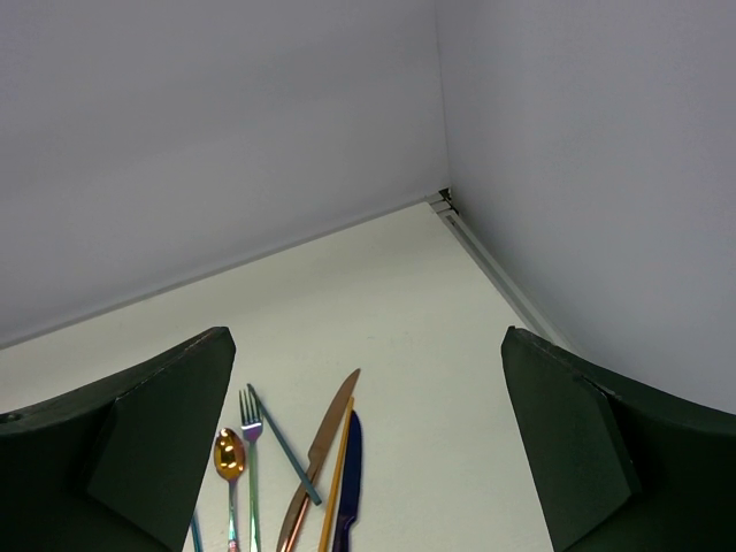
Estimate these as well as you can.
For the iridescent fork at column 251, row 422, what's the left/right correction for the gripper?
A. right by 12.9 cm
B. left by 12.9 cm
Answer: B
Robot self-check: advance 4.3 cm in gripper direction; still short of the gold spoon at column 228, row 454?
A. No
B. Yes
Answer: B
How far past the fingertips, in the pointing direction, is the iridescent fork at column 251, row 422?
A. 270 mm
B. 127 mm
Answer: B
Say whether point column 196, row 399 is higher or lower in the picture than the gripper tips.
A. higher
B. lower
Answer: B
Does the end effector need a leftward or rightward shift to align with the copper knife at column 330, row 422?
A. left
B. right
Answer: A
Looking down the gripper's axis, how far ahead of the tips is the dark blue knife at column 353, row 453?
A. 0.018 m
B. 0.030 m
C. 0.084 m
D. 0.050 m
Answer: C
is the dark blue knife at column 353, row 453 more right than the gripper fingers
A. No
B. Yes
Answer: A
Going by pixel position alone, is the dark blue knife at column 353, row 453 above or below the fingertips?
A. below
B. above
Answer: A
